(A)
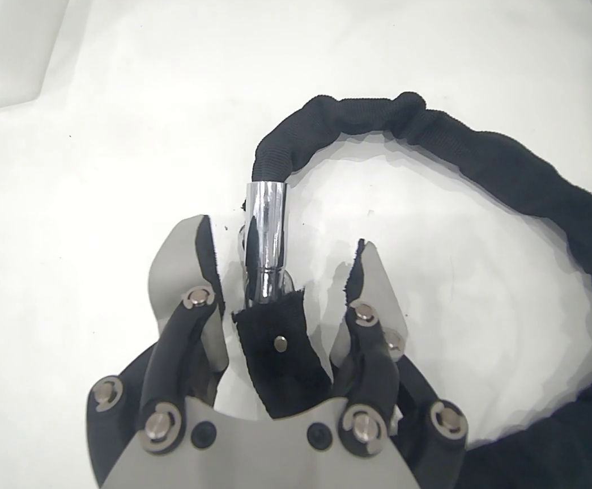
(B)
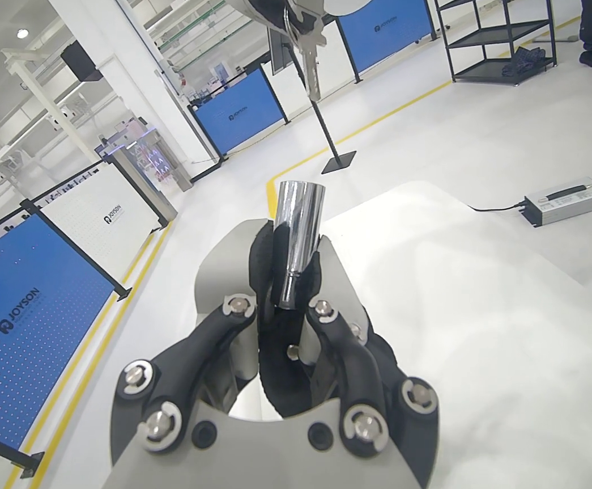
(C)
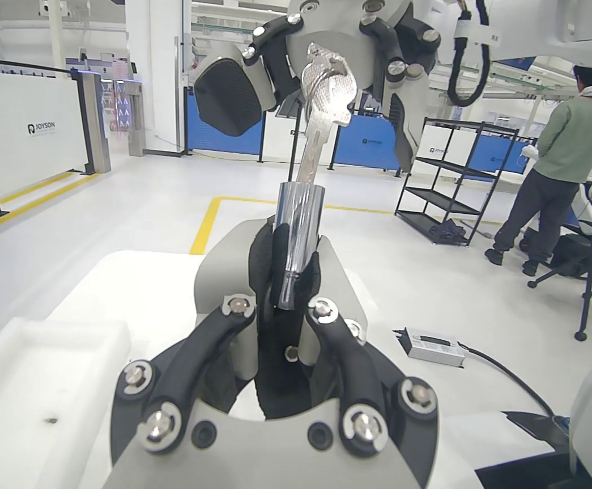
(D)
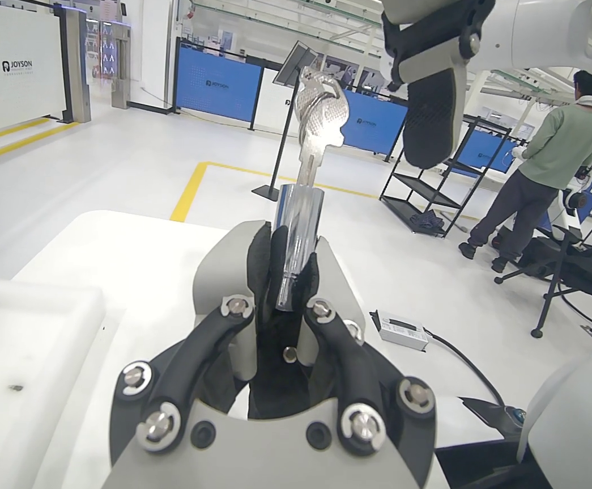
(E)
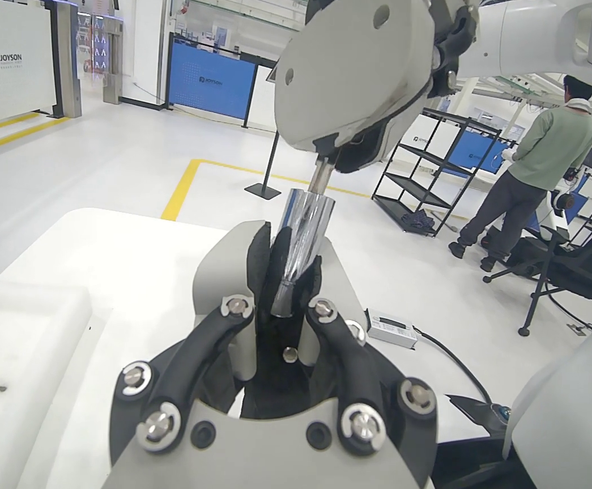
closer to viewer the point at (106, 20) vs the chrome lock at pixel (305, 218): the chrome lock at pixel (305, 218)
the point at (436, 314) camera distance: 1799mm
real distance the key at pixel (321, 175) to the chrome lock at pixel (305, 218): 19mm
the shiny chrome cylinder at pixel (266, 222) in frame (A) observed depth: 112mm
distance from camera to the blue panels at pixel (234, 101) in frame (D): 4643mm
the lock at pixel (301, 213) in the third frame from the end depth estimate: 112mm
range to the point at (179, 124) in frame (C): 4548mm
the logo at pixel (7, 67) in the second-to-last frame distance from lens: 1885mm
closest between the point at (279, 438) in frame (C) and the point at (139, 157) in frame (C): the point at (279, 438) in frame (C)
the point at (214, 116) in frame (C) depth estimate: 190mm
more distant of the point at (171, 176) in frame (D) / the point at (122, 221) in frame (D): the point at (171, 176) in frame (D)
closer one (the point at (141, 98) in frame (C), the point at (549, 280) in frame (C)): the point at (549, 280) in frame (C)
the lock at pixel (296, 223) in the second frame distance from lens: 109mm
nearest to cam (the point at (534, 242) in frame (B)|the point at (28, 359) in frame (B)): the point at (534, 242) in frame (B)
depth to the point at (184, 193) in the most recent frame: 2120mm
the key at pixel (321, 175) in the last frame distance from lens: 114mm
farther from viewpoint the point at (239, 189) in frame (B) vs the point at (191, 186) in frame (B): the point at (191, 186) in frame (B)
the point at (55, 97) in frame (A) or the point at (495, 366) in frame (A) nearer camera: the point at (495, 366) in frame (A)
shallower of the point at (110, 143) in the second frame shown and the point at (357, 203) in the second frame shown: the point at (357, 203) in the second frame shown
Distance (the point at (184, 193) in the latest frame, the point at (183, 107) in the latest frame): 3351mm
